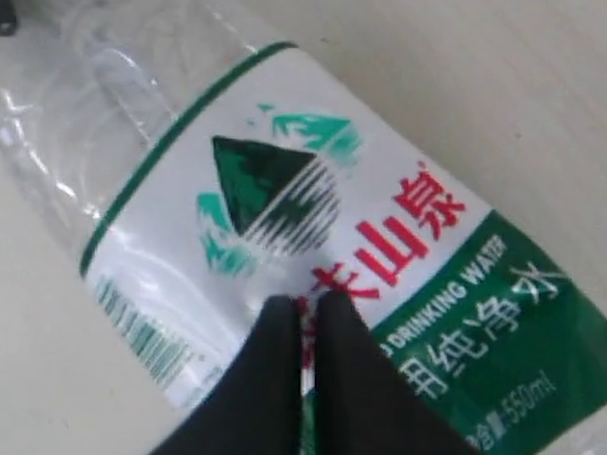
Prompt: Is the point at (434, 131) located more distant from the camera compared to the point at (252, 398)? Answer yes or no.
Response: yes

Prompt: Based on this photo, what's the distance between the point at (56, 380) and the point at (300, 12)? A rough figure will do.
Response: 14 cm

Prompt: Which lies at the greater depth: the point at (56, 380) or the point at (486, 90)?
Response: the point at (56, 380)

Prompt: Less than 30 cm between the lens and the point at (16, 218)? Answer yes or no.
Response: yes

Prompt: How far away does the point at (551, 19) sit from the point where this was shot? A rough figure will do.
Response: 14 cm

